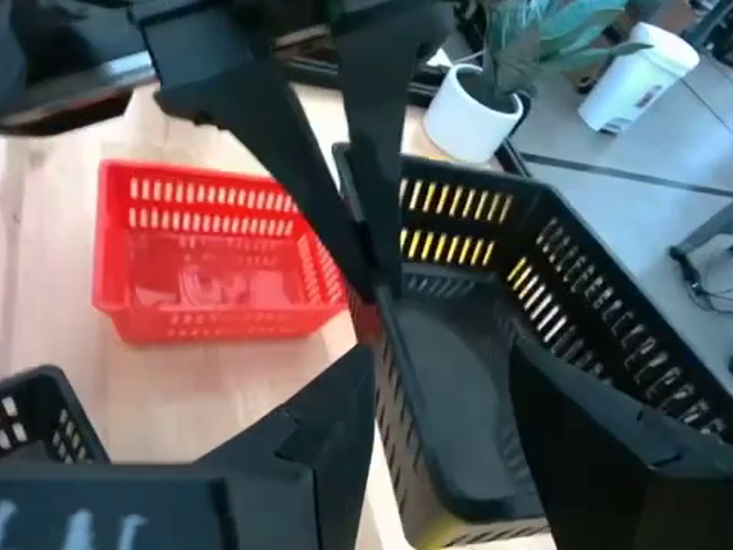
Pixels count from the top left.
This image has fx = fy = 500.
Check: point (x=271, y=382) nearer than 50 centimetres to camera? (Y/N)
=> Y
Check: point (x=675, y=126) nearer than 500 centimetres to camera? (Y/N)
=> Y
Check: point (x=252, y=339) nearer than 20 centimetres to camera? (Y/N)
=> N
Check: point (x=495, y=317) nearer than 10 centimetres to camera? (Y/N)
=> N
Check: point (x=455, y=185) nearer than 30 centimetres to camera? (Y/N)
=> Y
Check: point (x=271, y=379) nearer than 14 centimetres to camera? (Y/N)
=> N
